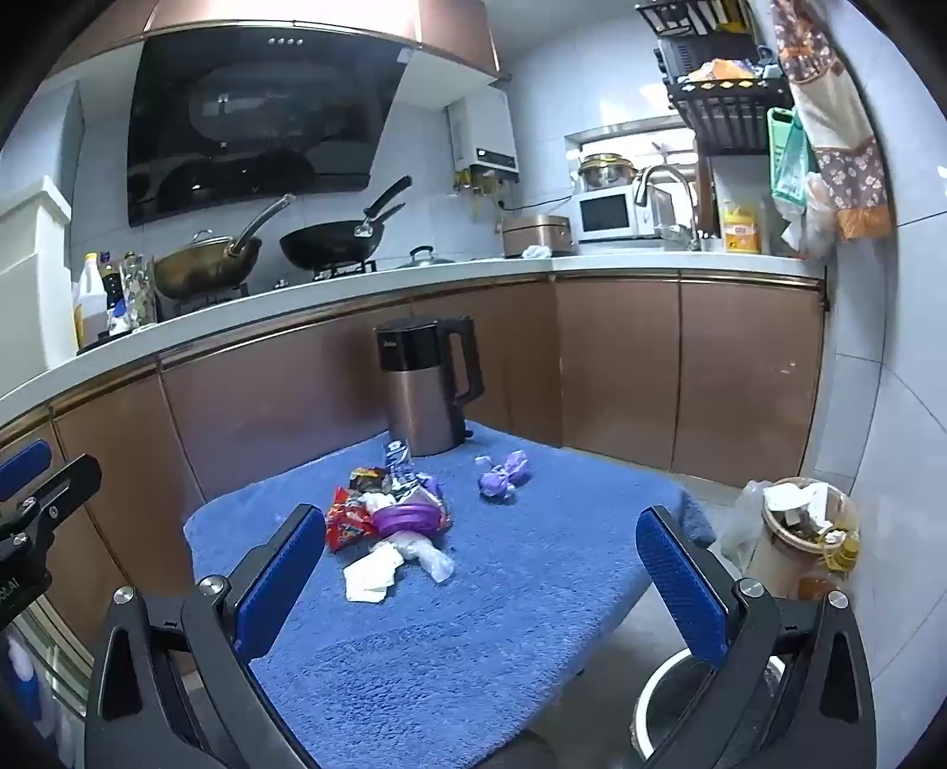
If you start at the blue towel at <429, 677> and move toward the kettle in the picture, do you go down or up?
up
On the image's horizontal axis, does the kettle fall left or right of the microwave at <606, 215>?
left
If the microwave at <606, 215> stays put, which way does the blue towel at <429, 677> go to reach it, right or left?
right
If the robot picked up the blue towel at <429, 677> and carried it over to the microwave at <606, 215>, would it move up or down in the image?
up
Is the kettle under 45 centimetres across? (Y/N)
Y
From the camera's point of view, does the blue towel at <429, 677> need to move closer or farther to get to the kettle?
farther
From the camera's point of view, does the microwave at <606, 215> need to move closer or farther to get to the kettle?
closer
